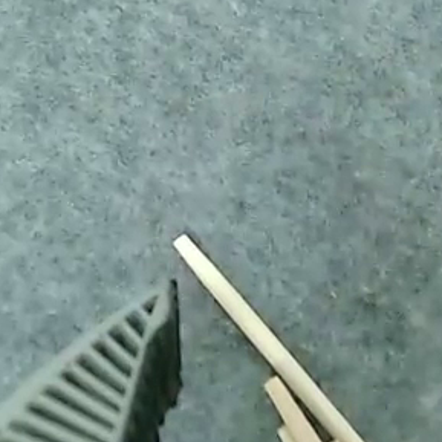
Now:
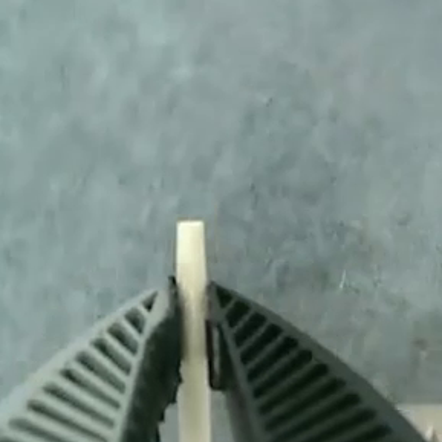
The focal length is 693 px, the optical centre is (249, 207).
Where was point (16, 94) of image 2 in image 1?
[275, 14]
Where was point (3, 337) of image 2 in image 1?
[265, 293]
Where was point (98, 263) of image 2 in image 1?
[364, 218]
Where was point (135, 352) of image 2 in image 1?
on the gripper
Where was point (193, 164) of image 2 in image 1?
out of view
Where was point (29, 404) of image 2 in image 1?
on the gripper
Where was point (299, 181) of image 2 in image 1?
out of view
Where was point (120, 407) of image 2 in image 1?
on the gripper
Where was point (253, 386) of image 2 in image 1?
on the gripper
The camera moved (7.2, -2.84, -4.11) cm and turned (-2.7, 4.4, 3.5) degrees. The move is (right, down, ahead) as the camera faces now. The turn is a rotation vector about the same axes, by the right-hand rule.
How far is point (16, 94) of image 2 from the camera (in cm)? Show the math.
Match in image 1: (275, 14)
Lens distortion: small
Without the rotation = (275, 14) rotated by (2.7, -4.4, -3.5) degrees = (209, -21)
Parallax in x = 209 - 16 = 193 px
Pixels from centre = 209 - 249 = -40 px
Depth = (focal length × move right - pixels from centre × move ahead) / parallax = (693 × 7.2 - (-40) × (-4.11)) / 193 = (4989.6 - 164.4) / 193 = 4825.2 / 193 = 25.0 cm
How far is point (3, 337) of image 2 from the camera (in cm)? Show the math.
Match in image 1: (265, 293)
Lens distortion: small
Without the rotation = (265, 293) rotated by (2.7, -4.4, -3.5) degrees = (216, 261)
Parallax in x = 216 - 3 = 213 px
Pixels from centre = 216 - 249 = -33 px
Depth = (focal length × move right - pixels from centre × move ahead) / parallax = (693 × 7.2 - (-33) × (-4.11)) / 213 = (4989.6 - 135.63) / 213 = 4853.97 / 213 = 22.8 cm
